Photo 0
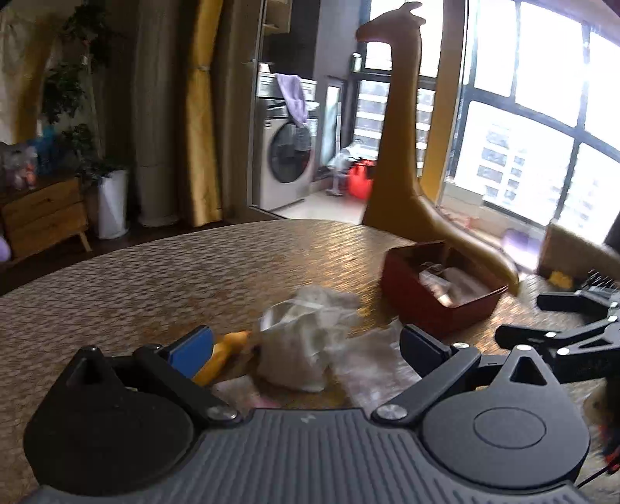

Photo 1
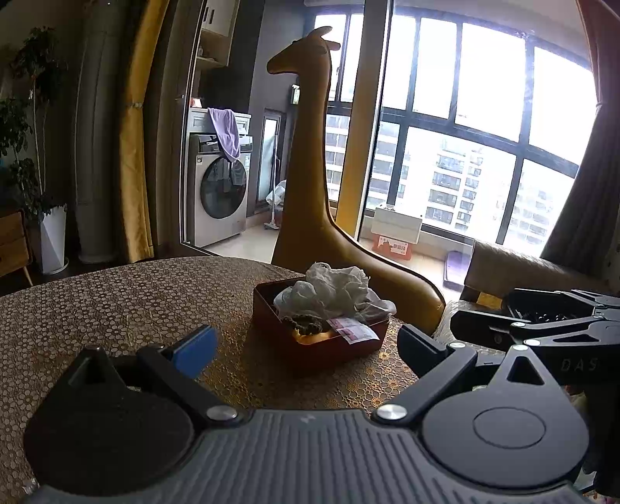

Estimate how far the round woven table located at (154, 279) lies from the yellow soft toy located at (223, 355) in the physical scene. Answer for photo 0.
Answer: 23.6 cm
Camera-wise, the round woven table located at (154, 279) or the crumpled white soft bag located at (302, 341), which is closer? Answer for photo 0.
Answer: the crumpled white soft bag
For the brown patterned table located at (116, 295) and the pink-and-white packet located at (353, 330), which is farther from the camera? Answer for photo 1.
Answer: the brown patterned table
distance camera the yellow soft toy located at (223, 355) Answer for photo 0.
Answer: 32.5 cm
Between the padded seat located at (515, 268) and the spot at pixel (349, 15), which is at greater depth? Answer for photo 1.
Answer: the spot at pixel (349, 15)
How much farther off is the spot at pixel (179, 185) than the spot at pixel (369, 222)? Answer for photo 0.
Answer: 56.1 cm
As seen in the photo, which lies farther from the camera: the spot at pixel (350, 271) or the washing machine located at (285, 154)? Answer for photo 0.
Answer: the washing machine located at (285, 154)
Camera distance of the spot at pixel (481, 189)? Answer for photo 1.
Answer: 215.2 cm
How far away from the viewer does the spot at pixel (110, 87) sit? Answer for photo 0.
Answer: 116.1 cm
